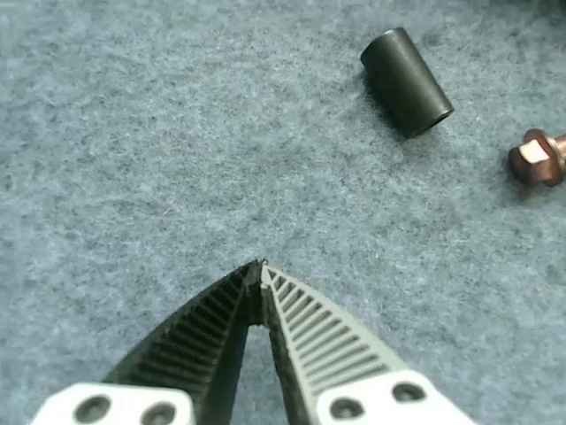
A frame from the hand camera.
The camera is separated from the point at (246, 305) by 11.6 centimetres.
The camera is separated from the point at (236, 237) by 14.0 centimetres.
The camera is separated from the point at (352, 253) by 14.0 centimetres.
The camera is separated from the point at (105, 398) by 7.3 centimetres.
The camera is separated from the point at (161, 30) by 15.1 centimetres.
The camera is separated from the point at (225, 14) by 15.2 centimetres.
